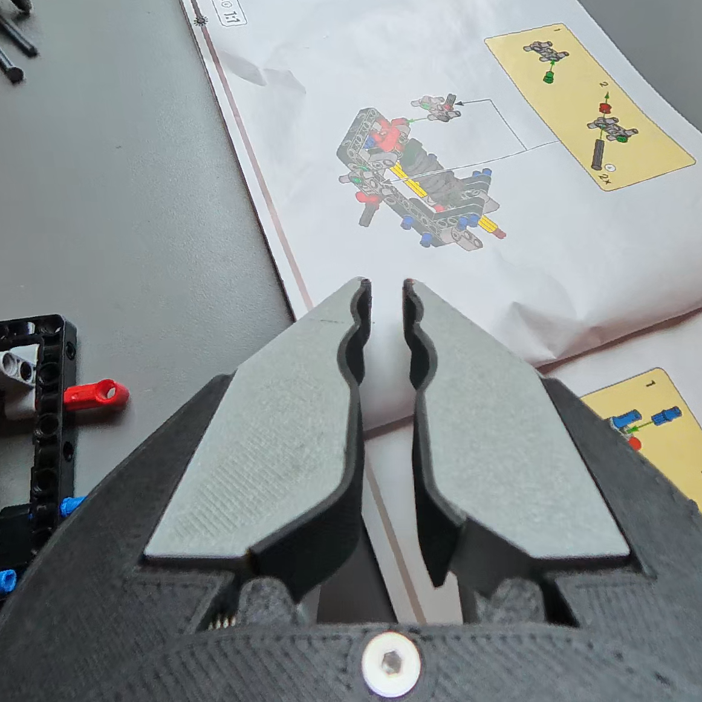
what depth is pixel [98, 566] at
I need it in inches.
2.6 in.

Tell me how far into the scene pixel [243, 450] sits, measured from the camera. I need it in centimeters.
8.2 cm.

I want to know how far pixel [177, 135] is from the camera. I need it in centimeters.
20.4 cm.

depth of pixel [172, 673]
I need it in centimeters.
5.2 cm.

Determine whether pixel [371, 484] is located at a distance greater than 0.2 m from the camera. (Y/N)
N.

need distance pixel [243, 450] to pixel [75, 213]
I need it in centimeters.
15.3 cm.

